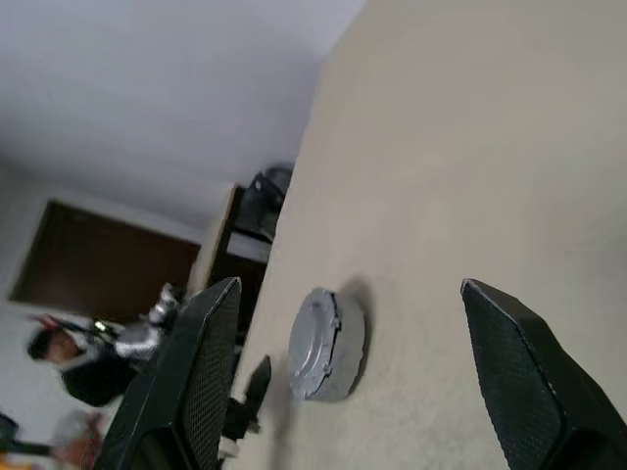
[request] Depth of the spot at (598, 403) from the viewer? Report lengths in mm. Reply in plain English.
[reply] Along the camera's viewing axis, the spot at (598, 403) is 63 millimeters out.
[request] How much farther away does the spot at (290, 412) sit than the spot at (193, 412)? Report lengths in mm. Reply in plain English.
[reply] Relative to the camera, the spot at (290, 412) is deeper than the spot at (193, 412) by 319 millimeters.
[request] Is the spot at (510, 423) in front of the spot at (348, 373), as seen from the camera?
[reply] Yes.
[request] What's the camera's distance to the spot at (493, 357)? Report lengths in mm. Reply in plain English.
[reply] The picture puts the spot at (493, 357) at a depth of 83 millimeters.
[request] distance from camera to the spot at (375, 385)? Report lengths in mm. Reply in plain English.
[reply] Relative to the camera, the spot at (375, 385) sits at a depth of 257 millimeters.
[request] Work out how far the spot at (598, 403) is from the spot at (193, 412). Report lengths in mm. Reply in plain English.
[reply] The estimated distance from the spot at (193, 412) to the spot at (598, 403) is 69 millimeters.
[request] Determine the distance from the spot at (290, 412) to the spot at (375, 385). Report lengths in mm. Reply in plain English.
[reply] The 3D distance between the spot at (290, 412) and the spot at (375, 385) comes to 164 millimeters.
